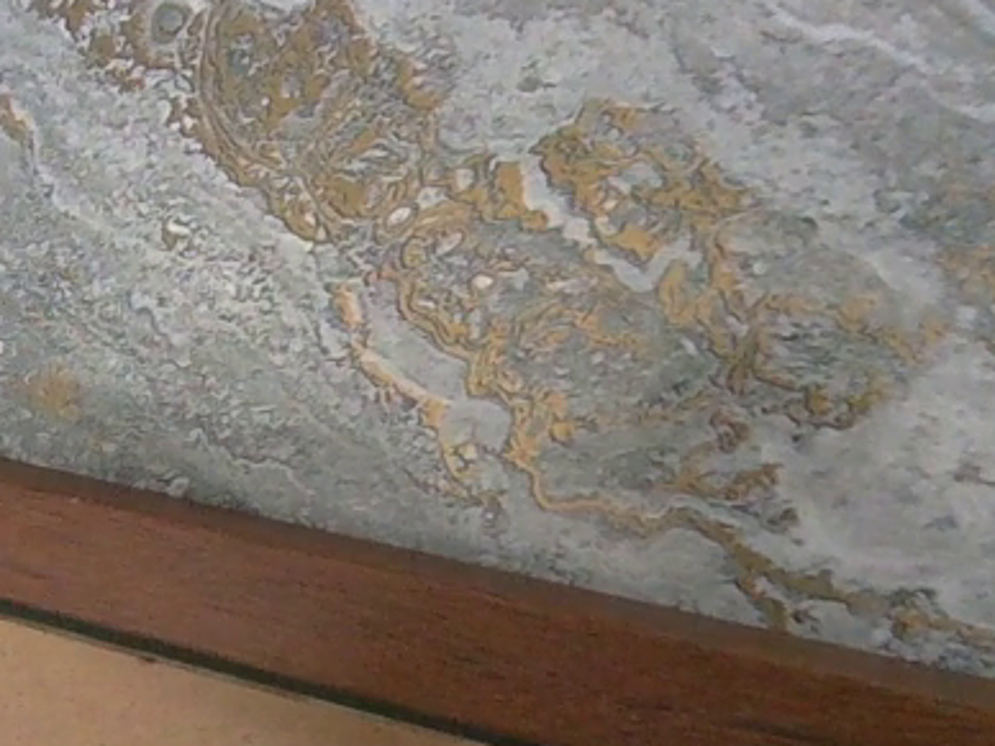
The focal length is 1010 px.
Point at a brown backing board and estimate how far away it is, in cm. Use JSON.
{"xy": [737, 713], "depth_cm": 10.5}
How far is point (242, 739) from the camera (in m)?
0.13
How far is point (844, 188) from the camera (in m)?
0.11
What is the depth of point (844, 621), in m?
0.11
